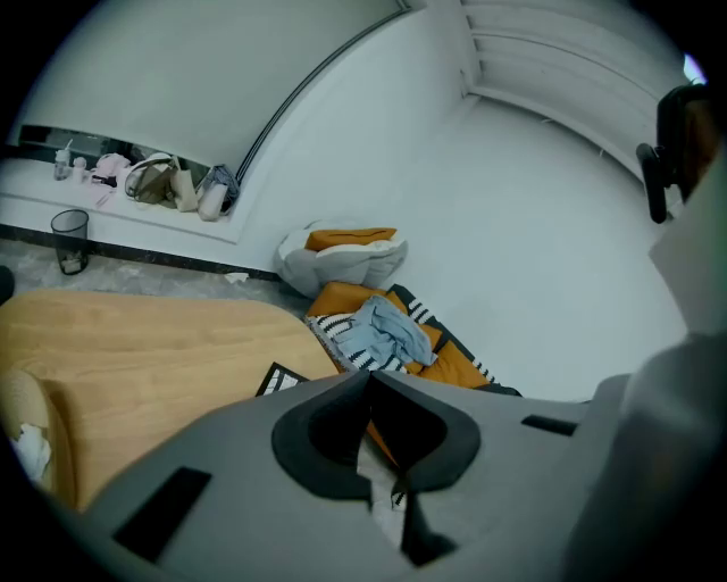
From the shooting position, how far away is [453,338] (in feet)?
3.554

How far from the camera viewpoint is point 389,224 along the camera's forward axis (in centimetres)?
142.7

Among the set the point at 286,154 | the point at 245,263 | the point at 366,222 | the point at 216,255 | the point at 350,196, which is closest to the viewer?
the point at 286,154

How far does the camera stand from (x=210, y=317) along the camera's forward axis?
0.373 m

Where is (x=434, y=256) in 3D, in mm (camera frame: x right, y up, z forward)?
(510, 236, 1218)

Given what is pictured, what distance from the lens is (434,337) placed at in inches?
41.88

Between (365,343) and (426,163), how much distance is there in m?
1.537

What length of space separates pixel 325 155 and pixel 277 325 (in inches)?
42.31

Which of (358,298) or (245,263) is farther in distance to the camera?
(245,263)

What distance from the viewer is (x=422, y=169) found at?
1.289m

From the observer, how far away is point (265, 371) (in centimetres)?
37.9

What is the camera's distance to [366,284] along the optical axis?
106.3 cm

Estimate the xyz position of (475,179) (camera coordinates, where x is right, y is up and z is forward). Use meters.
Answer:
(0.845, 0.842, 1.066)

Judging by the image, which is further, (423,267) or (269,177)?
(423,267)

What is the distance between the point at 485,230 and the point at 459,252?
0.251m

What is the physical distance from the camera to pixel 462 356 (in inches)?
38.28

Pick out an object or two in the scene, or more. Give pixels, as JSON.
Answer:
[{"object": "small bin", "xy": [68, 241]}]

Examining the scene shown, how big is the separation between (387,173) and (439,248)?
779 millimetres
